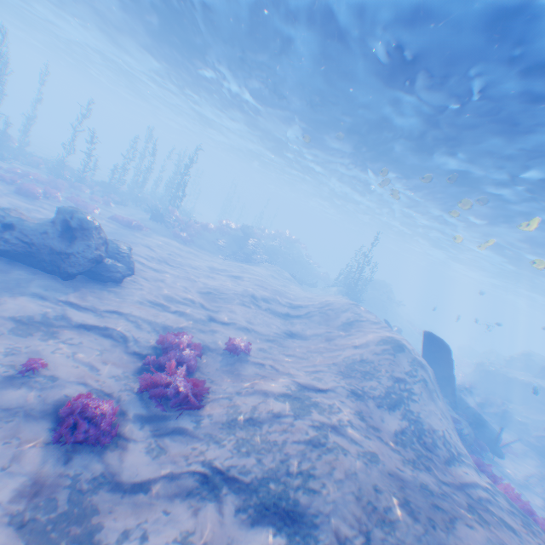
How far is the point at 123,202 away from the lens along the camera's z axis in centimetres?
2605

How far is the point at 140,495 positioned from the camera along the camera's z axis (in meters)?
4.80

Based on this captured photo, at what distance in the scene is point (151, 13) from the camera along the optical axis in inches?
623

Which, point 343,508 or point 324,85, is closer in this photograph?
point 343,508

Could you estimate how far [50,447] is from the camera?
498cm

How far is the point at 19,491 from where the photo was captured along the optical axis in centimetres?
423

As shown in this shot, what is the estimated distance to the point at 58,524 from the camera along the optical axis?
4.09 meters

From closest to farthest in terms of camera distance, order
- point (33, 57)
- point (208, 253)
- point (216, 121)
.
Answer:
point (208, 253), point (216, 121), point (33, 57)

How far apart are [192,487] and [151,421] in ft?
6.19

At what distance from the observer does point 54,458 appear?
485cm

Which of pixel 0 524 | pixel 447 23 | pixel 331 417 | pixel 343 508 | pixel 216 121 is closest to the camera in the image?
pixel 0 524

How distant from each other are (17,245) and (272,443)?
10760 millimetres

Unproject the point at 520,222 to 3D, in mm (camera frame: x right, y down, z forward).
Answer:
(16810, -3373, 18453)

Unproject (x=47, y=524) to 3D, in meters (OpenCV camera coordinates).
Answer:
(-3.34, 3.73, 4.04)

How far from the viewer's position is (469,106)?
34.8 feet

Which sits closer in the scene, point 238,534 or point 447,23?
point 238,534

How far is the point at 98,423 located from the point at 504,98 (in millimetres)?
15256

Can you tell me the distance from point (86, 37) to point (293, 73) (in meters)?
25.6

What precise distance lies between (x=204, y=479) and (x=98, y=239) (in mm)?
9573

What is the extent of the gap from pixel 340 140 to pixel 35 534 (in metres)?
22.8

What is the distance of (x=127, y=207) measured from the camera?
26531 mm

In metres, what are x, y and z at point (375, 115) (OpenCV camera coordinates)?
(5.47, -8.38, 14.53)
